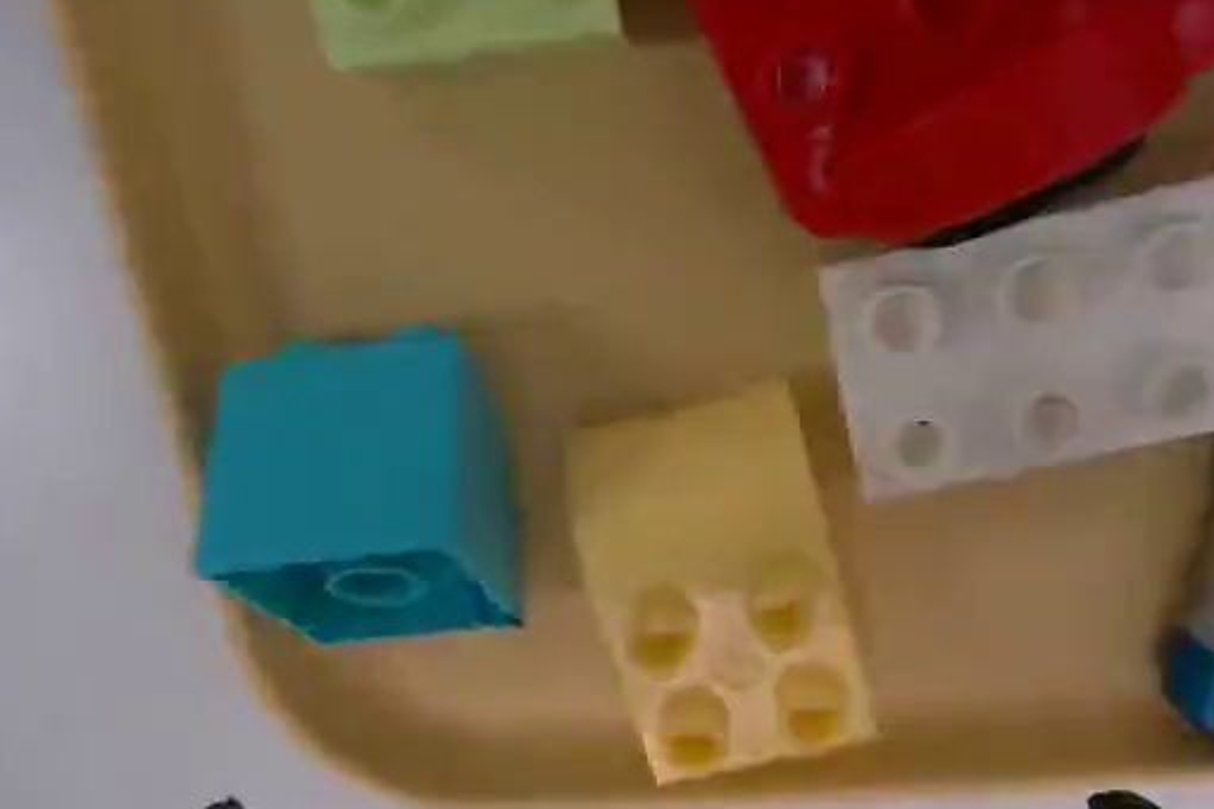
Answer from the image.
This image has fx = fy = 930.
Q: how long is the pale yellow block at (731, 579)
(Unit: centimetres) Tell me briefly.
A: 5.1 centimetres end to end.
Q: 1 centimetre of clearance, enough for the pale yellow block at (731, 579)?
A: Nope
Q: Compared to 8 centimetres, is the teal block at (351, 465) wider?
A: Nope
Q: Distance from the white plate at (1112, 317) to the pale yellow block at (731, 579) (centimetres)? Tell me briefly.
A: Just about 5.5 centimetres.
